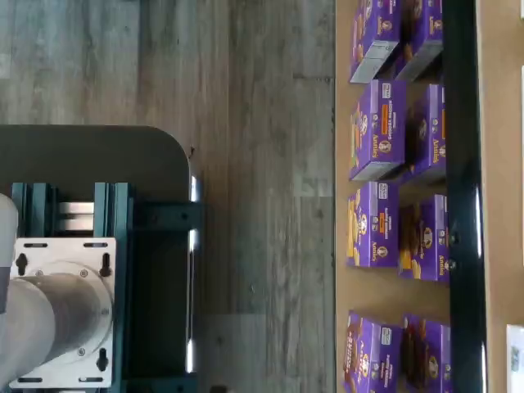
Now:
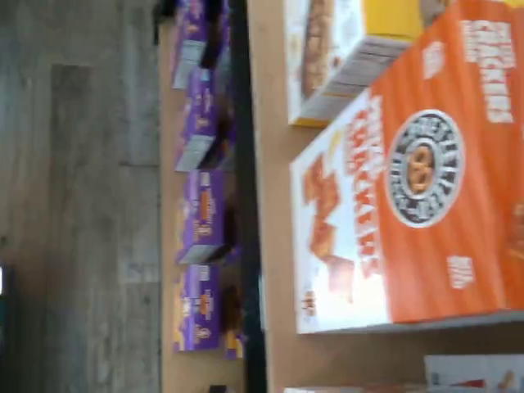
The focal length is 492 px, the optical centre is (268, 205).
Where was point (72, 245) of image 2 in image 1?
[251, 158]
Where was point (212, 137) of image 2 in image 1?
[393, 43]
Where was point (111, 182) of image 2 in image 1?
[286, 96]
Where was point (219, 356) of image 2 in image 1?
[392, 275]
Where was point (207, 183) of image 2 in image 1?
[388, 95]
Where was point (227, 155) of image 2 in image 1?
[408, 63]
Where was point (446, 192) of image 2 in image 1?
out of view
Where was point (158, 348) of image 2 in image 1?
[330, 260]
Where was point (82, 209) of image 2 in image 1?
[259, 123]
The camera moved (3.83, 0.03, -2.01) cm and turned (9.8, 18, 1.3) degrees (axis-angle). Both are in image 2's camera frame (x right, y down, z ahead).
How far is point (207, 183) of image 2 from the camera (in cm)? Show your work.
Same point in image 1: (388, 95)
Lens distortion: small
Corrected for the turn = (388, 95) rotated by (-9.8, -18, -1.3) degrees = (228, 182)
Disparity in x = 228 - 207 = 21 px
Pixels from centre = 228 - 268 = -40 px
Depth = (focal length * move right - pixels from centre * move ahead) / disparity = (492 * 3.83 - (-40) * (-2.01)) / 21 = (1884.36 - 80.4) / 21 = 1803.96 / 21 = 85.9 cm
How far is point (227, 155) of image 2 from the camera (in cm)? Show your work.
Same point in image 1: (408, 63)
Lens distortion: small
Corrected for the turn = (408, 63) rotated by (-9.8, -18, -1.3) degrees = (245, 154)
Disparity in x = 245 - 227 = 18 px
Pixels from centre = 245 - 268 = -23 px
Depth = (focal length * move right - pixels from centre * move ahead) / disparity = (492 * 3.83 - (-23) * (-2.01)) / 18 = (1884.36 - 46.23) / 18 = 1838.13 / 18 = 102.1 cm
